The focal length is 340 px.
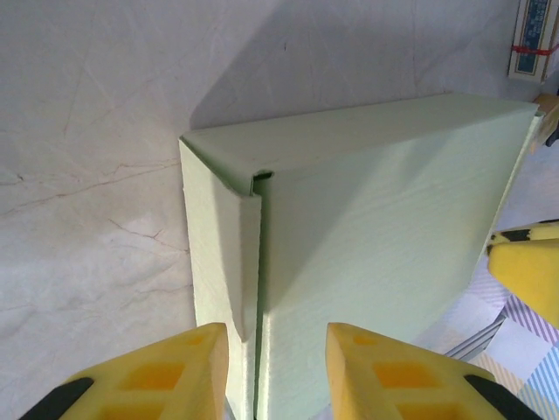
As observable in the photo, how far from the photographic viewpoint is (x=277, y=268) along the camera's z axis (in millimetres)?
87

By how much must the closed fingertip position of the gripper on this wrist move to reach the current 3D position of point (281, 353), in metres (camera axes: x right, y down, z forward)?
(0.001, 0.010, 0.014)

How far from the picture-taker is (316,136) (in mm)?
98

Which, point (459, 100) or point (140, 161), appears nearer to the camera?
point (140, 161)

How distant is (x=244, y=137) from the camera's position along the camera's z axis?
0.10 metres

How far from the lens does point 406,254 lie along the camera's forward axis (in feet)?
0.43

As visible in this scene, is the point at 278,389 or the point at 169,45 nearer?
the point at 169,45

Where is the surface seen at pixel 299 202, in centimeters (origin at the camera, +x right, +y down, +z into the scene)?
(0.6, -0.2, 8.1)

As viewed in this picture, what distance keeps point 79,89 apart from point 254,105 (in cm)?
5.0

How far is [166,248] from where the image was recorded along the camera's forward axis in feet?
0.38

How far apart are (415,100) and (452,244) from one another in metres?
0.07

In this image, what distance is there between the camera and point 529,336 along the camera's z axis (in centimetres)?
59.3

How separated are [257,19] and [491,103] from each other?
0.369ft

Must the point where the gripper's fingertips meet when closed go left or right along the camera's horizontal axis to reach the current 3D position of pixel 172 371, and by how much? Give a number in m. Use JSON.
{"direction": "left", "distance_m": 0.021}

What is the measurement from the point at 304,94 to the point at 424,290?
10.9 cm

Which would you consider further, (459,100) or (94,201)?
(459,100)

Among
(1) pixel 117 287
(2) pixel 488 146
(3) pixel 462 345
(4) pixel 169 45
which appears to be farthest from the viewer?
(3) pixel 462 345

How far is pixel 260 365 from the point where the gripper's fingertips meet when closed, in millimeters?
20

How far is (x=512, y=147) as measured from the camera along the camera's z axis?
148 mm

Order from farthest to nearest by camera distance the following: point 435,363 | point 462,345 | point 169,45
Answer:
point 462,345, point 169,45, point 435,363

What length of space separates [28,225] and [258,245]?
0.06 meters

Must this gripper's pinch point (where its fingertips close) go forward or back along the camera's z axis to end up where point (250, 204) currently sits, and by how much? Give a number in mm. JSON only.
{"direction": "back", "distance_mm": 19}

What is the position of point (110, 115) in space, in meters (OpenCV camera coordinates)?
(-0.042, -0.024, 0.088)

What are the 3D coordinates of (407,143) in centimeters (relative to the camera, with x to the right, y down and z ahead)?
(3.9, -1.9, 9.9)

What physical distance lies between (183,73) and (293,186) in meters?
0.05

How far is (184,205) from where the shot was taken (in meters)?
0.11

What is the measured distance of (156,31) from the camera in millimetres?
85
